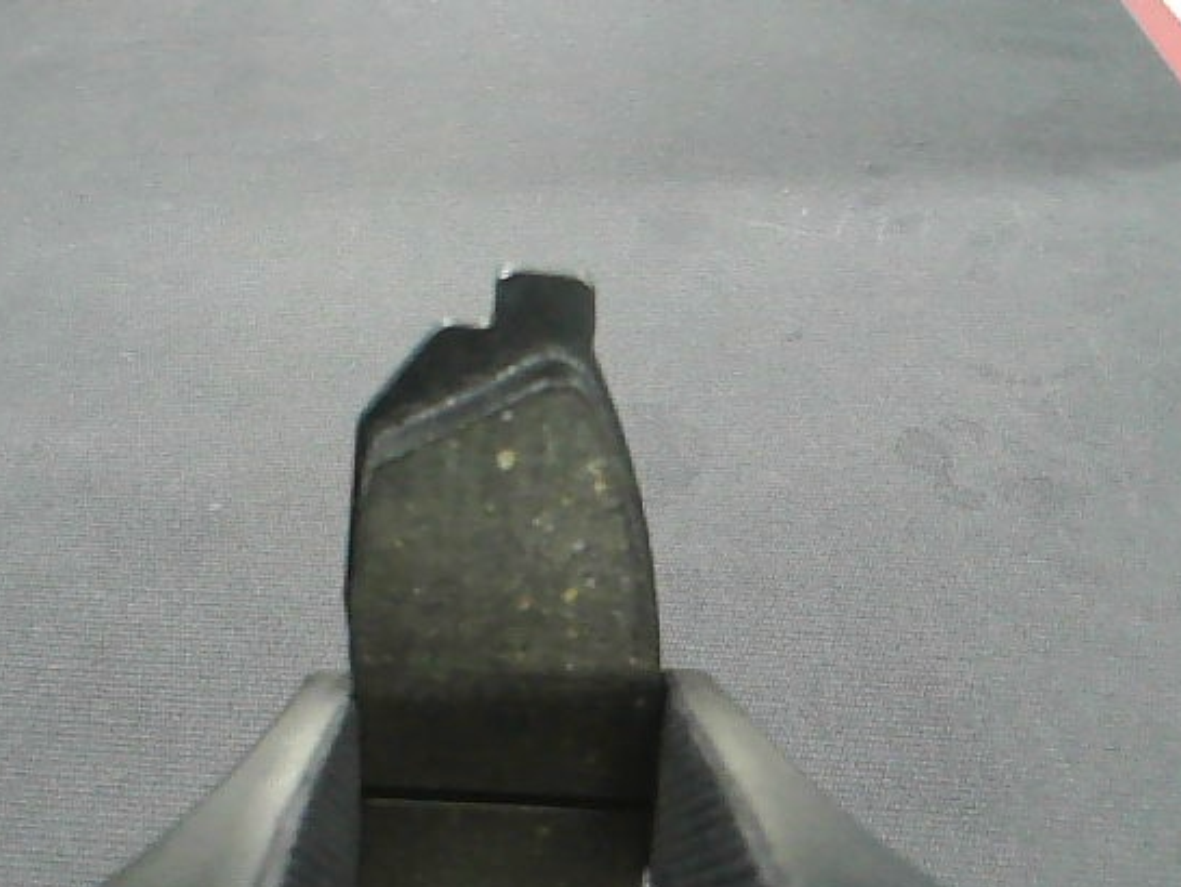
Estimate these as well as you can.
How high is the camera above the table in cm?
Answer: 29.2cm
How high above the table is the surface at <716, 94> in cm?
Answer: 0.0cm
